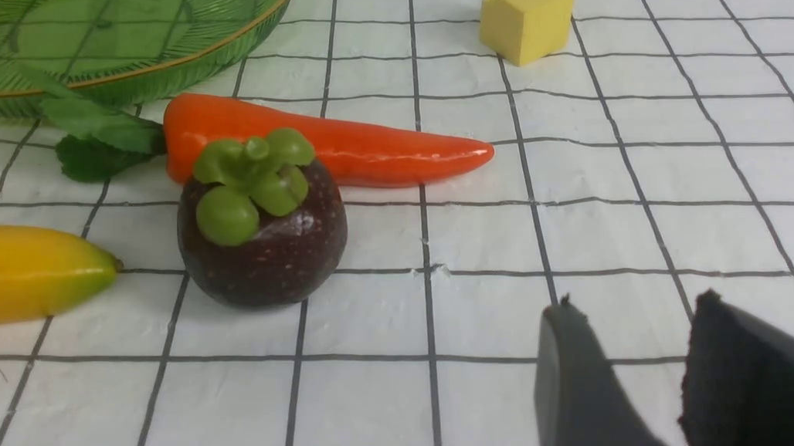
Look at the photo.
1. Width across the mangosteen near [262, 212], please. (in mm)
62 millimeters wide.
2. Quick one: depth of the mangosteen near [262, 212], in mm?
247 millimeters or so.
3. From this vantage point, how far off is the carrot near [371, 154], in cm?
It's roughly 31.8 centimeters from the lens.
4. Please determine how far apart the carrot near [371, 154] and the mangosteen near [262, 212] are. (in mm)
About 84 millimeters apart.
